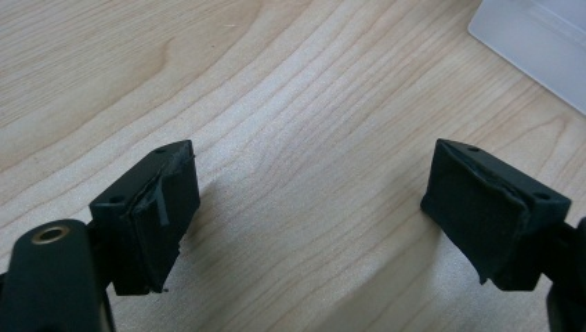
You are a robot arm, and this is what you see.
(1) how far is the case at pixel (534, 42) from the spot at (190, 154) in real life
Solution: 13.8 cm
(2) how far is the spot at (306, 237) from the spot at (191, 244) in real life
Solution: 3.7 cm
(3) how far is the spot at (39, 204) from the spot at (438, 54) in real life
Solution: 16.4 cm
